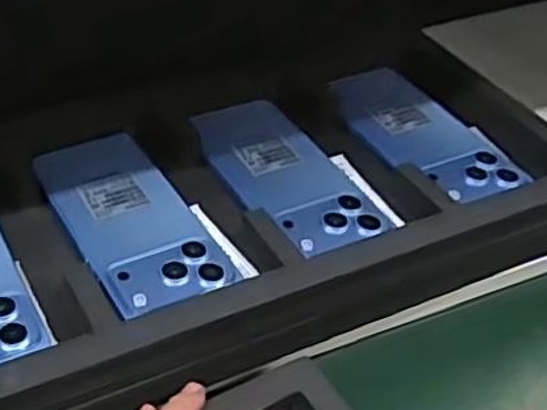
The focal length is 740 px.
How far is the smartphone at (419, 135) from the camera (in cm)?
52.0
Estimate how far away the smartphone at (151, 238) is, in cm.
45.0
